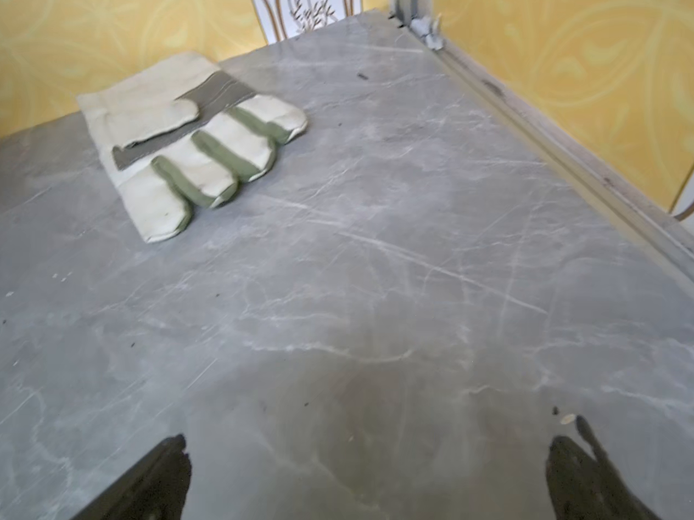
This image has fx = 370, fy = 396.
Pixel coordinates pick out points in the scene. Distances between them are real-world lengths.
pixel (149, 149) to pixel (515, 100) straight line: 12.1 inches
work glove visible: Yes
